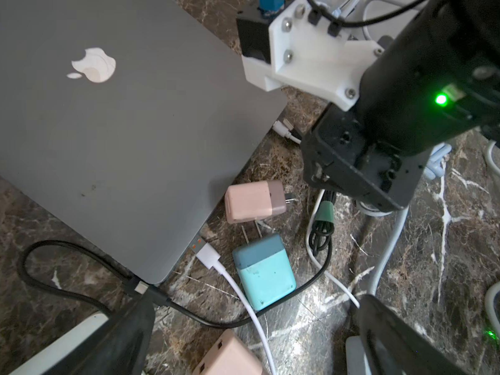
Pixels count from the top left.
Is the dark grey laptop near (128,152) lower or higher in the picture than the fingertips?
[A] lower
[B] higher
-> B
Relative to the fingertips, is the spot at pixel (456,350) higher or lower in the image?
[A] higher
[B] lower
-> B
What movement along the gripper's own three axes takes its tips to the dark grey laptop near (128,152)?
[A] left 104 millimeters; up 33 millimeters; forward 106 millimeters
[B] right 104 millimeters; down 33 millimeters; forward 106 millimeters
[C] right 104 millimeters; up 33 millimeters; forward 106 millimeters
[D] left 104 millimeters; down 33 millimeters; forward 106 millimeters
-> A
